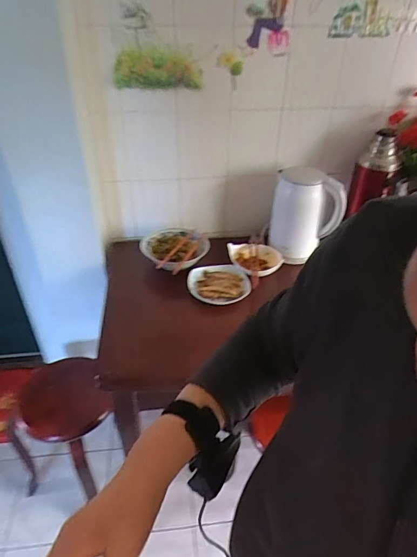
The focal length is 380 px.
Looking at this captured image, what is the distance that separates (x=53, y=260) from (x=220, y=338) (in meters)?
0.666

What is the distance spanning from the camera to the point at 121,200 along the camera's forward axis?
1262mm

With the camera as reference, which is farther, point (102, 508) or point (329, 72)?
point (329, 72)

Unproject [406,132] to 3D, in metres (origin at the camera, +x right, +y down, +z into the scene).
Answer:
(0.541, -0.399, 1.048)

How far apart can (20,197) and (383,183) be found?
43.37 inches

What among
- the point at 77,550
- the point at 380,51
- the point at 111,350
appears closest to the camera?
the point at 77,550

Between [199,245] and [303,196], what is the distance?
34.5 cm

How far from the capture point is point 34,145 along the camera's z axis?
1.043 metres

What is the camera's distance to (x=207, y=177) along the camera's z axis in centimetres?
127.2

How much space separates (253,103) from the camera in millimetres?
1109

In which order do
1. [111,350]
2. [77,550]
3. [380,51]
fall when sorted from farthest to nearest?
1. [111,350]
2. [380,51]
3. [77,550]

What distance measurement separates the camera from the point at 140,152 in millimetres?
1109

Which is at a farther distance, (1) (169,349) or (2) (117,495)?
(1) (169,349)

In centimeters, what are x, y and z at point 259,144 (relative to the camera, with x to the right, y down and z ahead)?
(16.9, -44.2, 126.9)

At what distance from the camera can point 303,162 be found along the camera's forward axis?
1.138 meters

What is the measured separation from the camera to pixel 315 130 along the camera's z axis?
1179mm

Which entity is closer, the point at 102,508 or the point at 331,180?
the point at 102,508

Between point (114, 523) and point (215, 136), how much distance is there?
104.5 cm

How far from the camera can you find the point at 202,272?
1.085m

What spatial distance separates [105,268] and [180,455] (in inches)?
32.16

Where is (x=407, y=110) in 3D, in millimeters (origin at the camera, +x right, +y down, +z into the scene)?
(547, -463, 1057)

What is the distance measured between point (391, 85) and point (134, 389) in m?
1.045

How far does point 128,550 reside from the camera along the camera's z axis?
33.2cm
